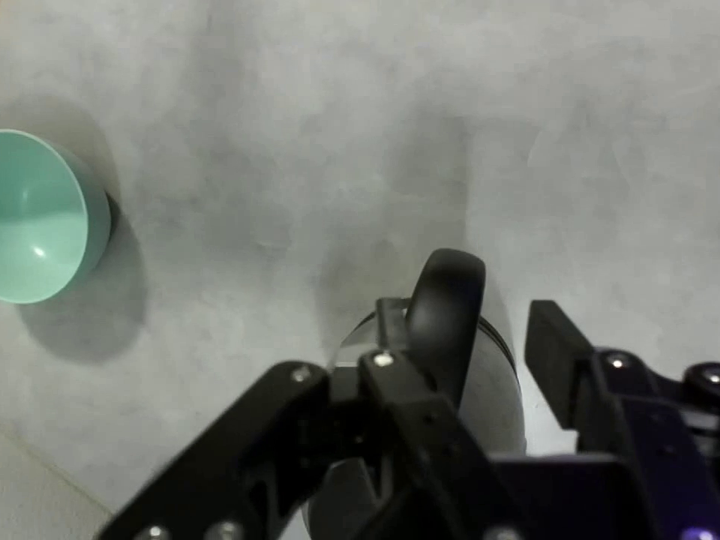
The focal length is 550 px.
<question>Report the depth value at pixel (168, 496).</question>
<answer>Pixel (168, 496) sits about 85 mm away.</answer>
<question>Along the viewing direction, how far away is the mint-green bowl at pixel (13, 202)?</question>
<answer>Approximately 551 mm.</answer>
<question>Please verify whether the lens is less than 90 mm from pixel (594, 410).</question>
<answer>Nope</answer>
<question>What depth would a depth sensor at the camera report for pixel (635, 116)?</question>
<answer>That's 429 mm.</answer>
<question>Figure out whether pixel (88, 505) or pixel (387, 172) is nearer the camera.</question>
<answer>It's pixel (387, 172).</answer>
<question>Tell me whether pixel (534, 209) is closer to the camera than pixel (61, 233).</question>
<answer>Yep</answer>
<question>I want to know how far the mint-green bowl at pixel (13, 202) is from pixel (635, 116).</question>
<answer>It's about 574 mm.</answer>
